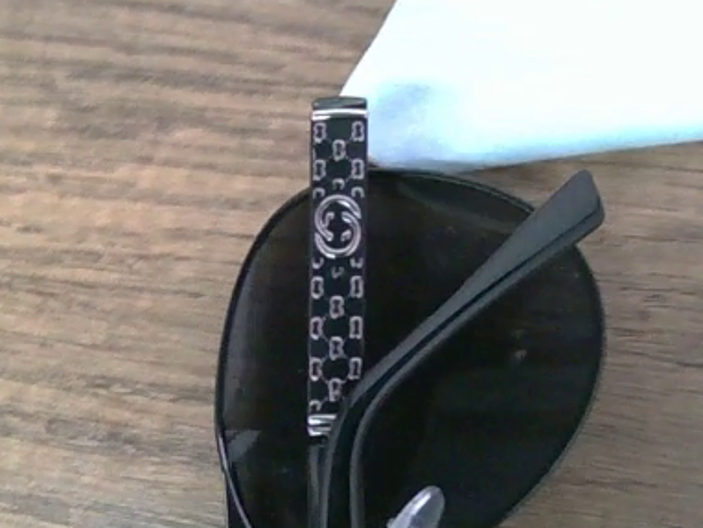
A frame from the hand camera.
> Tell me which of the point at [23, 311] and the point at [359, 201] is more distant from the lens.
point at [23, 311]
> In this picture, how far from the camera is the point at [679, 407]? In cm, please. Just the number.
11.1
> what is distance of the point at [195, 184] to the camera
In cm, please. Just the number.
12.5
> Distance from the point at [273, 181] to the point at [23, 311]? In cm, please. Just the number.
4.9
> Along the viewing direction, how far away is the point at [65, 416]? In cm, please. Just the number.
11.7
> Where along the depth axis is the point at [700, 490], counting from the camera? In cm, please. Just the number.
10.8
